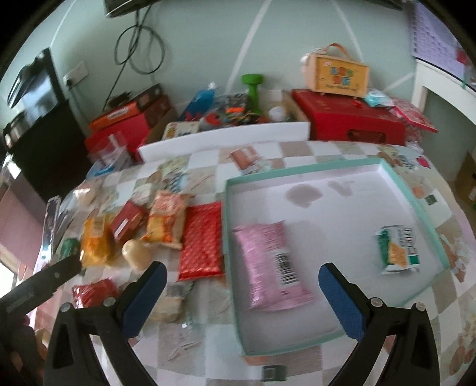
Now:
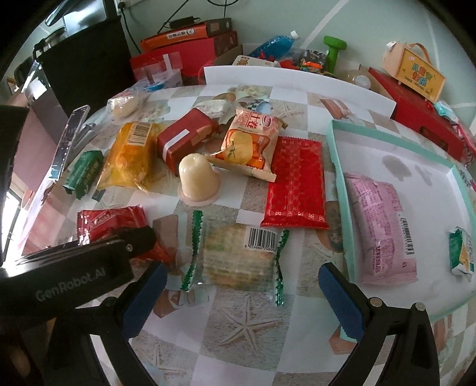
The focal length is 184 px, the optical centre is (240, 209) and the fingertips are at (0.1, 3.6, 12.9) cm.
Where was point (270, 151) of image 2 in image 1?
[179, 224]
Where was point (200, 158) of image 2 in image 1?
[133, 243]
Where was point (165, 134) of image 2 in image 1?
[114, 224]
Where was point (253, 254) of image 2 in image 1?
[169, 300]
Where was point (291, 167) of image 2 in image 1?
[196, 232]
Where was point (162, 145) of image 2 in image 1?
[113, 233]
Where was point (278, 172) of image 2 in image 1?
[187, 239]
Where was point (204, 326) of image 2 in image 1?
[156, 349]
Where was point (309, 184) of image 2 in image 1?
[207, 243]
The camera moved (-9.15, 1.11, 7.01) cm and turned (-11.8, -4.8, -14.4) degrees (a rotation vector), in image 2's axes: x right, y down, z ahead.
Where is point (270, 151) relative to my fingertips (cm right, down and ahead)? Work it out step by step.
Same point in image 1: (179, 224)
Lens distortion: too large to triangulate
Estimated depth ~ 17.8 cm
Right of the camera ~ 3.0 cm
Down from the camera ~ -5.9 cm
Offset = (right, down, depth) - fingertips = (3.0, -5.9, 17.8) - (0.1, 3.6, 12.9) = (2.9, -9.5, 4.9) cm
Between the fingers? no
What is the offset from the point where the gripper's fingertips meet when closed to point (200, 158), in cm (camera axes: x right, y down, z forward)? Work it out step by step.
Same point in image 1: (133, 243)
Lens distortion: too large to triangulate
Estimated depth ~ 15.3 cm
Right of the camera ~ -3.5 cm
Down from the camera ~ -4.5 cm
Offset = (right, down, depth) - fingertips = (-3.5, -4.5, 15.3) - (0.1, 3.6, 12.9) = (-3.6, -8.1, 2.4) cm
Between the fingers? no
